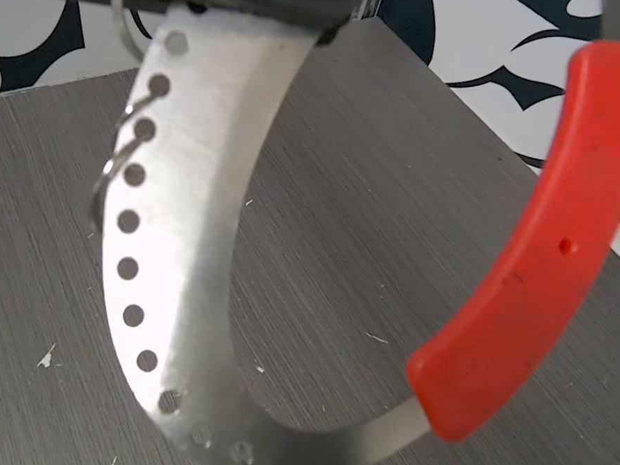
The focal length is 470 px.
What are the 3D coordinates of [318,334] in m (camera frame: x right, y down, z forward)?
(0.005, 0.089, 0.439)

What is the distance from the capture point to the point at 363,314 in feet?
1.522

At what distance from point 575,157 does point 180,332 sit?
3.28 inches

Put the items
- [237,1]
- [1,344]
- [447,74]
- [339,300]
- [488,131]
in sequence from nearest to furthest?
[237,1]
[1,344]
[339,300]
[488,131]
[447,74]

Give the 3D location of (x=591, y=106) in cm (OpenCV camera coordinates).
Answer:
(5.4, -2.3, 10.0)

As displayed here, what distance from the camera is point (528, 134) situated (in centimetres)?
68.5

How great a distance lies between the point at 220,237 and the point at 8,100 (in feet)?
1.829

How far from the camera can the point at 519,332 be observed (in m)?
0.098

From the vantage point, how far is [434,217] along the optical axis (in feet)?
1.856

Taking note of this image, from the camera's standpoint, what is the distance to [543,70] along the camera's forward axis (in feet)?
2.121

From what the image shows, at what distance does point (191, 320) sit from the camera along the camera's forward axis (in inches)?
3.48

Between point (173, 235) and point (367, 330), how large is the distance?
38.6cm

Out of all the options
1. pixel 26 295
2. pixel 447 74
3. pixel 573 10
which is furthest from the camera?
pixel 447 74

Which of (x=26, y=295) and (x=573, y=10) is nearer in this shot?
(x=26, y=295)

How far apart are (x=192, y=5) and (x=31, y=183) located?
456 millimetres

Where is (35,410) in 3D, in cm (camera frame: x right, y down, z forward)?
(-21.3, 13.0, 33.7)

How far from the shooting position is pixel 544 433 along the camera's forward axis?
1.448 ft

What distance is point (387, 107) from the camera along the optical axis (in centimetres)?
66.5

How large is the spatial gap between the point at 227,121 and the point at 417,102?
0.639 meters

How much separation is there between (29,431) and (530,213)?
0.372m

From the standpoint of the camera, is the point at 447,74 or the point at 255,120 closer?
the point at 255,120

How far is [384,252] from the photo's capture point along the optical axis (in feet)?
1.691

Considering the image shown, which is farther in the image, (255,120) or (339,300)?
(339,300)
